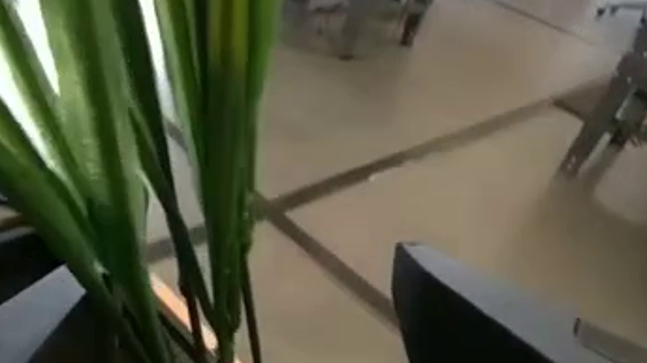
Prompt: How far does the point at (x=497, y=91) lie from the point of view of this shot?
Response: 319.9 centimeters

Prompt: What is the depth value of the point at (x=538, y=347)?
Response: 7.4 centimeters

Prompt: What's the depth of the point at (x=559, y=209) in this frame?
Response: 238.1 centimeters

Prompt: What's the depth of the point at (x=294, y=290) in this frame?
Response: 162.2 centimeters

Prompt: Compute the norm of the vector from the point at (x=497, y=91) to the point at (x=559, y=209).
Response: 98.5 centimeters

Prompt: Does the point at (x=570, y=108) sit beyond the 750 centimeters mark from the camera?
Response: nope

